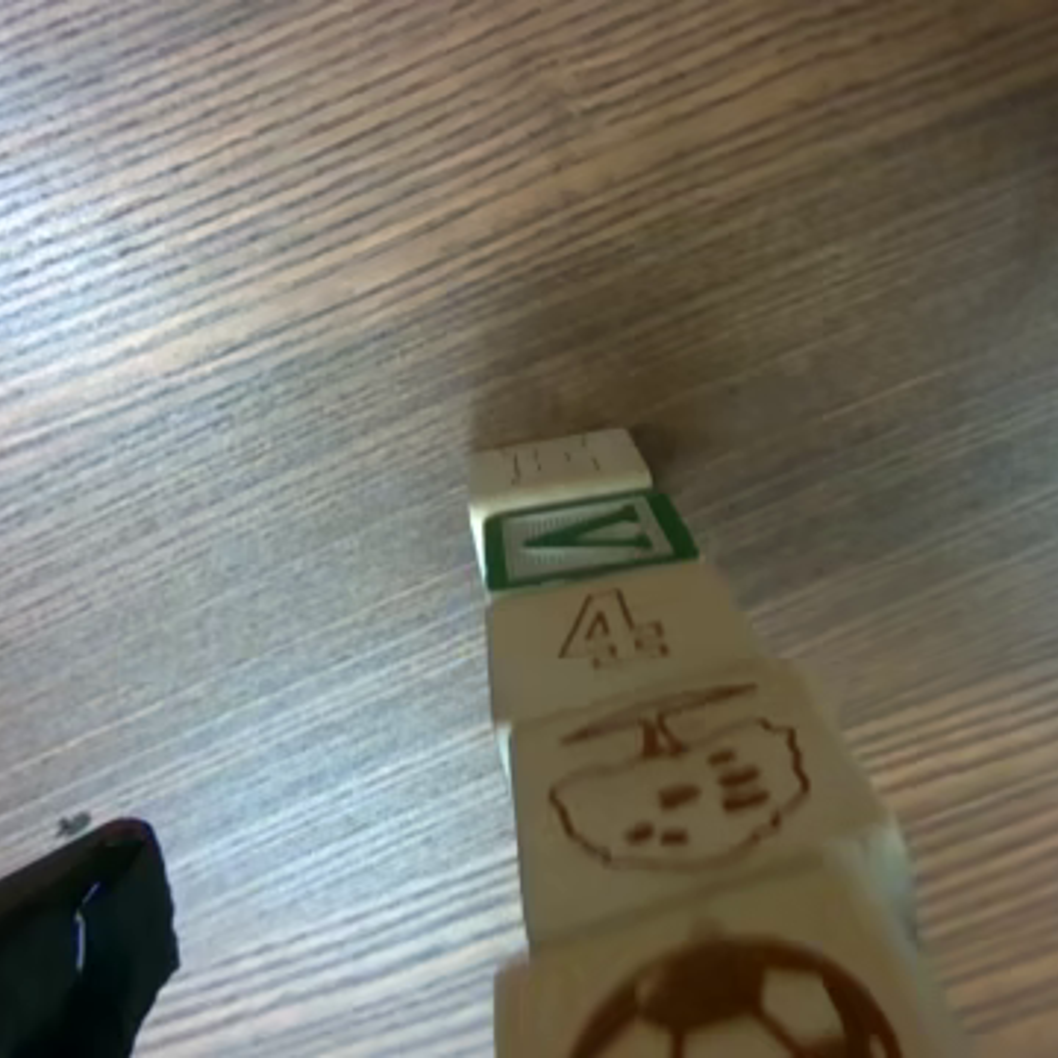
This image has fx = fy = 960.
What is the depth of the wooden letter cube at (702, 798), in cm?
8.4
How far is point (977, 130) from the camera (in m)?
0.171
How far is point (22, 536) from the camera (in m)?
0.175
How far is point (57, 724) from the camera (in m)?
0.191
